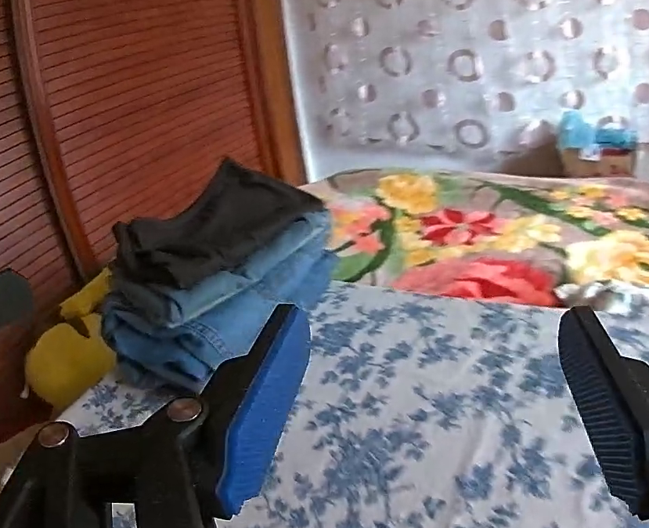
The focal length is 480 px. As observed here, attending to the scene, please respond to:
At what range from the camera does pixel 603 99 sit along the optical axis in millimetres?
1739

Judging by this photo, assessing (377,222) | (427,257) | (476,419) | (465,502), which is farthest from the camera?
(377,222)

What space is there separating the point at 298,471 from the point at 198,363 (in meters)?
0.152

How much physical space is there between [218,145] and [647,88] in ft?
5.501

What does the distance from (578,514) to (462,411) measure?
160 mm

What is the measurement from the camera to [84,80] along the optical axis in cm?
91.5

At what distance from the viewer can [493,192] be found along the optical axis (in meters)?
1.349

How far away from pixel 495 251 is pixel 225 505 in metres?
1.104

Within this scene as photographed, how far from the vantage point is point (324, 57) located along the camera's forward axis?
7.711ft

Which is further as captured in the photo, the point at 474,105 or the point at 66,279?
the point at 474,105

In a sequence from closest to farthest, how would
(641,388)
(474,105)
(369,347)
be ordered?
(641,388) < (369,347) < (474,105)

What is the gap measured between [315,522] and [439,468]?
0.397ft

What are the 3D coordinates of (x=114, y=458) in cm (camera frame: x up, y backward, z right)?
(-3.9, -8.6, -4.3)

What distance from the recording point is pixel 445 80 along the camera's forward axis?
208.0 centimetres

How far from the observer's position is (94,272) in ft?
3.354

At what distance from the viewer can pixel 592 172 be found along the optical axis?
66.09 inches

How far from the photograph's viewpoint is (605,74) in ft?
5.516

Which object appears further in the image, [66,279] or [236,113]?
[236,113]

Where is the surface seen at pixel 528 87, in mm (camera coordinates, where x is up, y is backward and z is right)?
(760, -1894, 867)

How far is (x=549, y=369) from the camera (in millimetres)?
473

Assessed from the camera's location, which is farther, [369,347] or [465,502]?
[369,347]

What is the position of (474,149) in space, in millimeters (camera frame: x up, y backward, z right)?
(532, -2173, 690)

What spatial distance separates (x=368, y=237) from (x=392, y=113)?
1272mm
